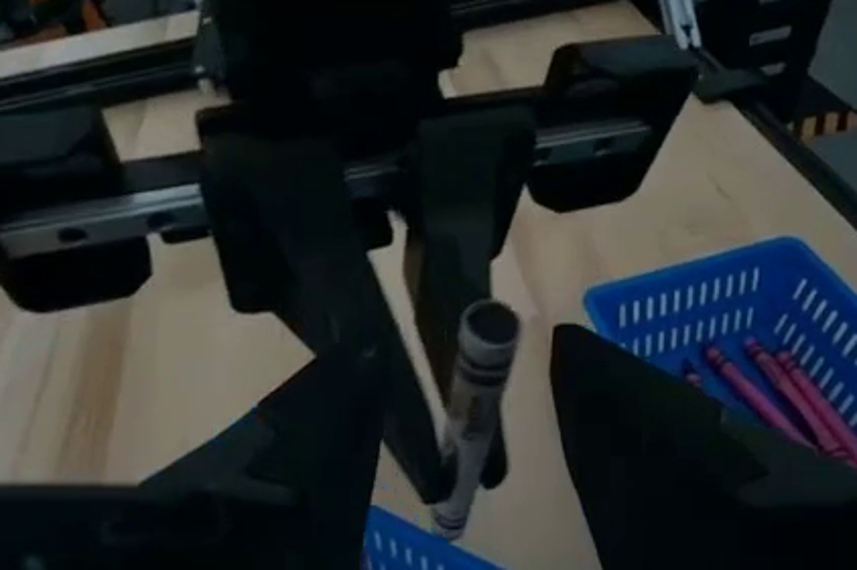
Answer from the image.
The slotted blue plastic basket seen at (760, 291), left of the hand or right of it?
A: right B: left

A: right

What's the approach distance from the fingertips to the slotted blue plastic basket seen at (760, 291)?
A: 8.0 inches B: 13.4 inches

A: 8.0 inches

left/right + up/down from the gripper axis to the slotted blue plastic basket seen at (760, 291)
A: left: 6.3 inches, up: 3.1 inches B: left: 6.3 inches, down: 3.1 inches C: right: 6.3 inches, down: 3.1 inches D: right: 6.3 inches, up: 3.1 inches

C: right: 6.3 inches, down: 3.1 inches

